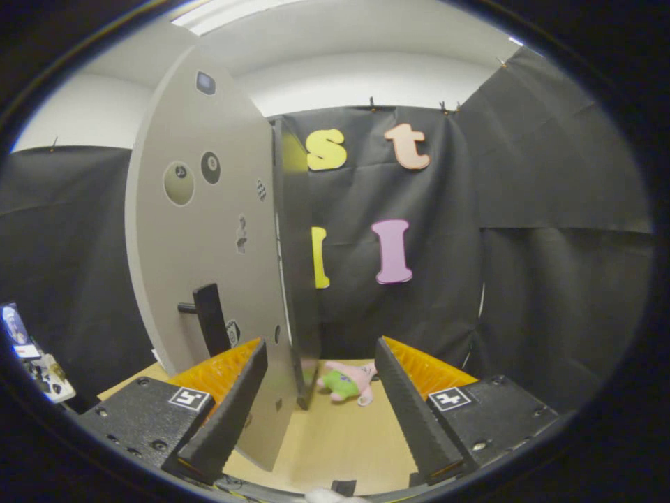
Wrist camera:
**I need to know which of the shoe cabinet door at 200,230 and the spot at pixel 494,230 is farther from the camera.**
spot at pixel 494,230

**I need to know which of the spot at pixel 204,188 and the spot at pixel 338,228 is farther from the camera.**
spot at pixel 338,228

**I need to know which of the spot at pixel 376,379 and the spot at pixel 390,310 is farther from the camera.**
spot at pixel 390,310

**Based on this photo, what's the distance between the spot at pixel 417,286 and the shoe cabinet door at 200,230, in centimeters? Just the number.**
95.5

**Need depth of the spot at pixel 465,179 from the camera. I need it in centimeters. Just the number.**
93.3

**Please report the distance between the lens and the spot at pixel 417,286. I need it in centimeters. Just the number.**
100.1

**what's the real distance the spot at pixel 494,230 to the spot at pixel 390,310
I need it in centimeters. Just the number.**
64.9

